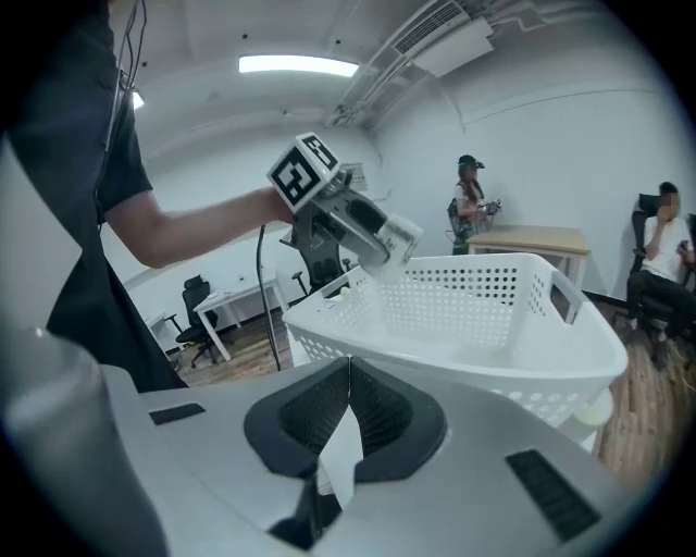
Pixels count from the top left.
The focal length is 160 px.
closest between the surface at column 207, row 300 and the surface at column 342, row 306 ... the surface at column 342, row 306
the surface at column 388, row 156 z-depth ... 8.8ft
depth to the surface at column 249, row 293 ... 5.4ft
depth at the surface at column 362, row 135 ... 8.8ft
